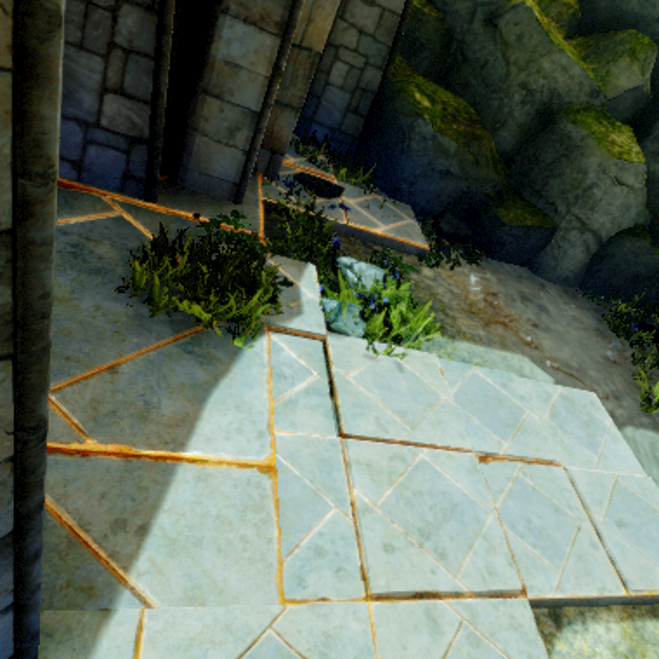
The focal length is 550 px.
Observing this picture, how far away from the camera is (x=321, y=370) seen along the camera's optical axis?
4.56 meters

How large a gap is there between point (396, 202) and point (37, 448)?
674 centimetres

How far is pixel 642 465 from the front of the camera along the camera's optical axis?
5432mm

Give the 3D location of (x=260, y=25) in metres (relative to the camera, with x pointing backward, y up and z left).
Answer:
(-5.09, 2.73, 0.57)

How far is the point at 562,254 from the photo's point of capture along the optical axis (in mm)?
7987

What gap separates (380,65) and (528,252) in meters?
3.43

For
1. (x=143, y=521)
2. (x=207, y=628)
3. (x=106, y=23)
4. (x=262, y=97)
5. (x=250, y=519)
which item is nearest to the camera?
(x=207, y=628)

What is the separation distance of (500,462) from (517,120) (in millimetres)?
5575

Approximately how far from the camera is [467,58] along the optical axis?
8588 mm

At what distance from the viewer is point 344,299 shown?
5.43 m

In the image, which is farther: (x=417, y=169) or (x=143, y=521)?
(x=417, y=169)

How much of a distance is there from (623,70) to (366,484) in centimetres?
750

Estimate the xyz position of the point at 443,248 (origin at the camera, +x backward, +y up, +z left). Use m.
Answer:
(-7.56, 1.13, -1.62)

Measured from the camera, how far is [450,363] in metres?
5.28

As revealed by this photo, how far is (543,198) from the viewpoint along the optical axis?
793cm

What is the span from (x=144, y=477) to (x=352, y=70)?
255 inches

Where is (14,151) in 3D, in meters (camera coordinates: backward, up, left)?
(-1.24, 0.36, 0.62)

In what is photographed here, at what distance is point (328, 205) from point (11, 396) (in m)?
5.72

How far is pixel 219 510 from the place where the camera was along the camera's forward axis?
3.29 metres

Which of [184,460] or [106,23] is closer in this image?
[184,460]

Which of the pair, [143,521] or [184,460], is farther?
[184,460]

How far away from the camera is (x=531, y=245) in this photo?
7.88 metres

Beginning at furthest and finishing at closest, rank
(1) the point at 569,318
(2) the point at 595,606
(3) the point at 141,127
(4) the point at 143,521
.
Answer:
(1) the point at 569,318
(3) the point at 141,127
(2) the point at 595,606
(4) the point at 143,521
